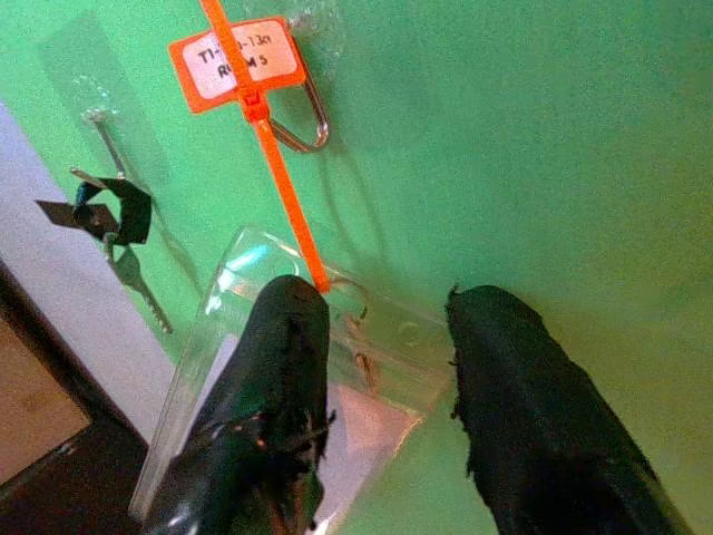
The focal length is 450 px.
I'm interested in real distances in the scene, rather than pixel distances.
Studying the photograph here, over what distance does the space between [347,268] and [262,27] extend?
6.1 cm

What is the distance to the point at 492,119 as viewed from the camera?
83 mm

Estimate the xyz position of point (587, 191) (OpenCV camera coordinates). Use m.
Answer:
(0.042, -0.013, 0.081)

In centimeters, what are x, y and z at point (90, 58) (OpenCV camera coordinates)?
(-8.7, -6.6, 14.6)

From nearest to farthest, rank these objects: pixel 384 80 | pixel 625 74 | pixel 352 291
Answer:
1. pixel 625 74
2. pixel 384 80
3. pixel 352 291

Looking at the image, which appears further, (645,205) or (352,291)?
(352,291)

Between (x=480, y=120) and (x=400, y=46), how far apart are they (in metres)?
0.021

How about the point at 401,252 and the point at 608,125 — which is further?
the point at 401,252

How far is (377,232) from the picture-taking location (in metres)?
0.112

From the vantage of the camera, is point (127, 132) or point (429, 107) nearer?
point (429, 107)

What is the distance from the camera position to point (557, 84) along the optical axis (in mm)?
75

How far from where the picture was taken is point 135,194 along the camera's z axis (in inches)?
6.92

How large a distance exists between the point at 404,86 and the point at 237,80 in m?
0.034

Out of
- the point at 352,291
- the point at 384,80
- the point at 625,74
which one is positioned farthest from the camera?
the point at 352,291

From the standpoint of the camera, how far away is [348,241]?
0.389 ft

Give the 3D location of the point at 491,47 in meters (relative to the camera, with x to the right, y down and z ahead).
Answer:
(0.023, -0.037, 0.077)

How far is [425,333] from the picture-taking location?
120 millimetres

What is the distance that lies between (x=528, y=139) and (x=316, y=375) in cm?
5.6

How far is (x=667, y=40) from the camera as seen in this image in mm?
65

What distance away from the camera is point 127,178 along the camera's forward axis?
7.04 inches

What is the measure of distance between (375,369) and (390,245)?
0.130 ft

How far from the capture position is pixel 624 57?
68 mm

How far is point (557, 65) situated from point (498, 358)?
0.166 feet
